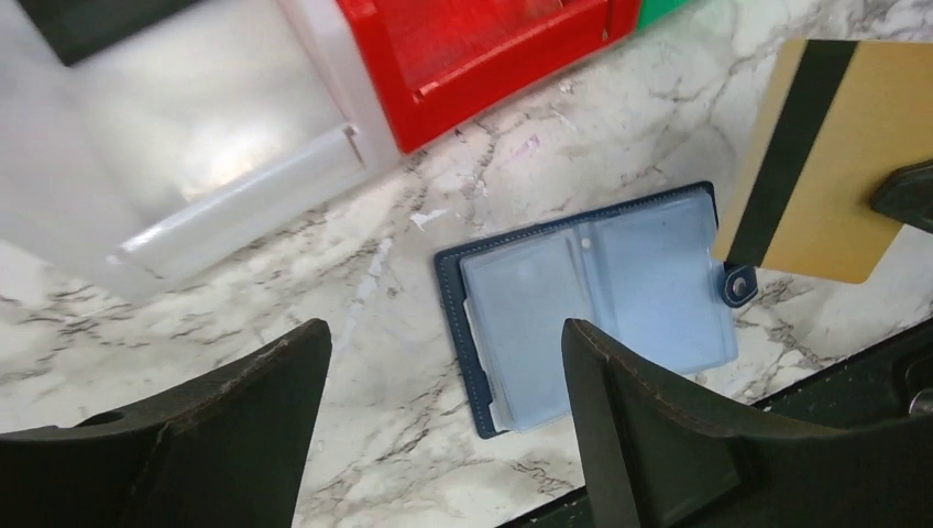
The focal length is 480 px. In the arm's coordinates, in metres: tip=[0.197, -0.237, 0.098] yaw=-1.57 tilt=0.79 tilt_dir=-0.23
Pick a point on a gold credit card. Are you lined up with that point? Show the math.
Gold credit card: at (844, 125)
Going straight down, the gripper lands at: (413, 288)
Error right in the image: about 0.116 m
Error up in the image: about 0.063 m
Image right, in the arm's axes = (cos(yaw), sin(yaw)) = (cos(-1.57), sin(-1.57)) = (0.001, -1.000)
Image up, in the arm's axes = (-sin(yaw), cos(yaw)) = (1.000, 0.001)
Move = error right * image right + error up * image up = 0.116 * (0.001, -1.000) + 0.063 * (1.000, 0.001) = (0.063, -0.116) m
Target = tip + move = (0.197, -0.237) + (0.063, -0.116) = (0.260, -0.353) m
Length of the move = sqrt(0.063^2 + (-0.116)^2) = 0.132 m
Lined up (within 0.02 m)? 0.132 >= 0.02, so no
